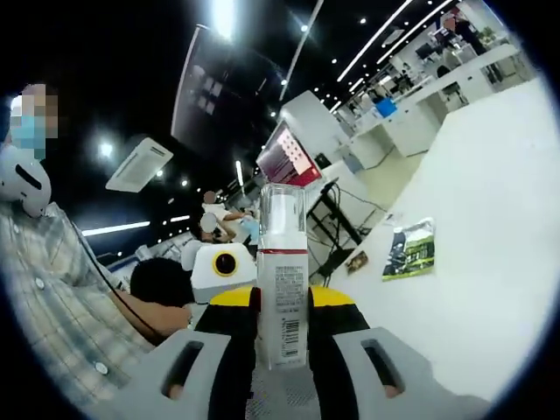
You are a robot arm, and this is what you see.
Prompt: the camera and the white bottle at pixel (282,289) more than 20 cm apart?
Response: No

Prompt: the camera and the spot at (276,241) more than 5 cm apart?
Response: Yes

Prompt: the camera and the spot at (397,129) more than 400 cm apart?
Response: No

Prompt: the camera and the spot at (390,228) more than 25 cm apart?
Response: Yes

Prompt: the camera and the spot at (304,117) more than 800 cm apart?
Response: No

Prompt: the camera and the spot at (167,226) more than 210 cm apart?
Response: Yes

